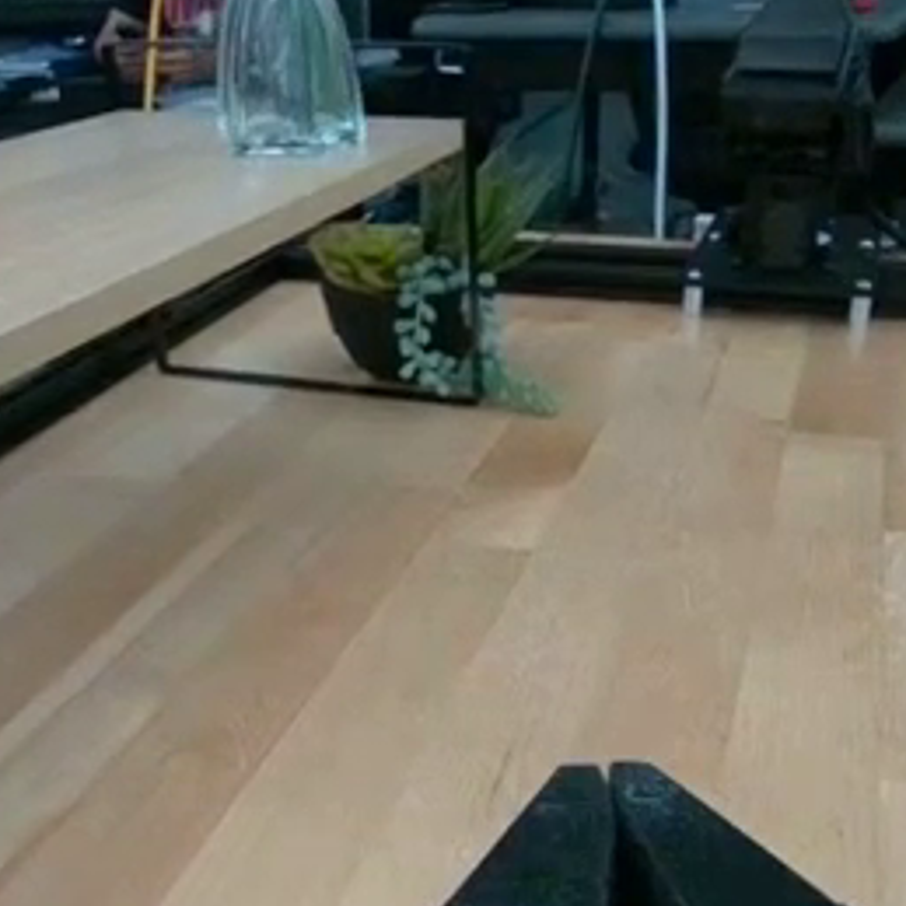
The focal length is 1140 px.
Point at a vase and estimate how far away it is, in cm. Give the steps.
Location: (292, 110)
Opposite edges: (218, 62), (355, 62)
Span in pixels = 355 − 218 = 137 px
Physical span ≈ 5.6 cm
Distance from the camera = focal length × physical span ÷ span in pixels = 1140 × 5.6 ÷ 137 = 46.6 cm
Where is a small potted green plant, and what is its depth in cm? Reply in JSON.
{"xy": [393, 267], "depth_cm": 61.0}
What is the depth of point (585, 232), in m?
0.854
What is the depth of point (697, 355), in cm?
68.5
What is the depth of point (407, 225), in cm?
62.3
